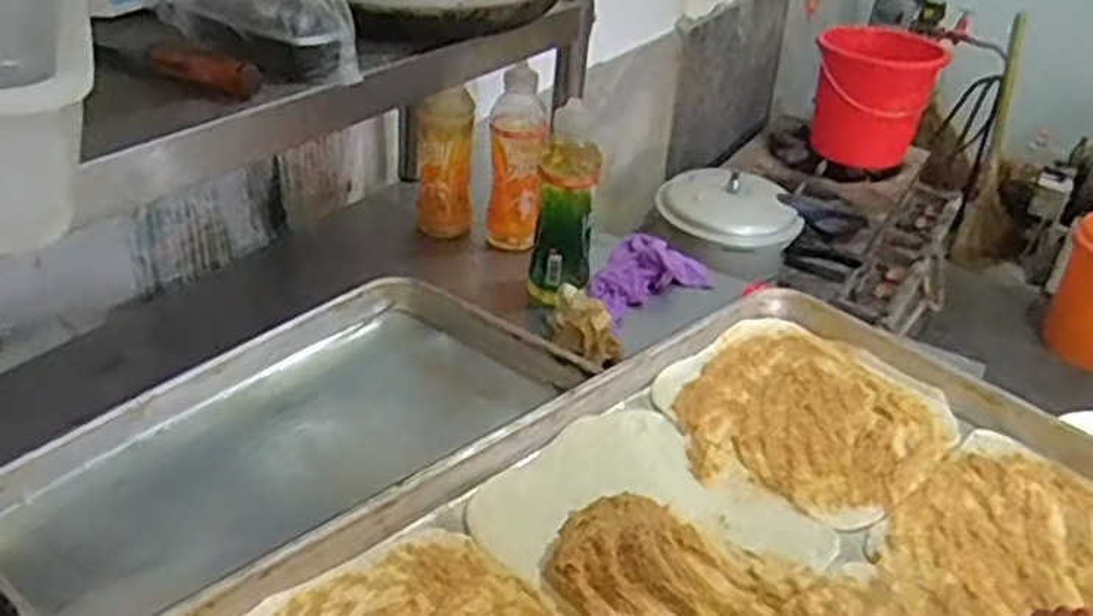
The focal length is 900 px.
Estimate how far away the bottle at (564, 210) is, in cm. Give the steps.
Edges: (572, 141), (553, 306)
Actual size ≈ 18.4 cm
Size in the image = √((572 − 553)² + (306 − 141)²) = 166 px
Distance = focal length × actual size ÷ size in the image = 900 × 18.4 ÷ 166 = 99.8 cm
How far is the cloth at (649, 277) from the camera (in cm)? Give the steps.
Edges: (592, 297), (691, 258)
Actual size ≈ 12.7 cm
Size in the image = √((691 − 592)² + (297 − 258)²) = 106 px
Distance = focal length × actual size ÷ size in the image = 900 × 12.7 ÷ 106 = 107.8 cm
